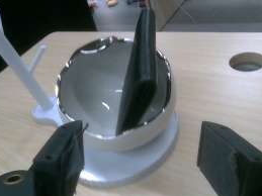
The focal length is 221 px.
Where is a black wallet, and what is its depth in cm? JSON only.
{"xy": [140, 71], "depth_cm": 16.8}
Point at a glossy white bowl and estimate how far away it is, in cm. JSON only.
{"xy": [129, 138], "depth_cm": 21.7}
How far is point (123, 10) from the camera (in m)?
2.300
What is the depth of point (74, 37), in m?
0.584
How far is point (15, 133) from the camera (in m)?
0.380
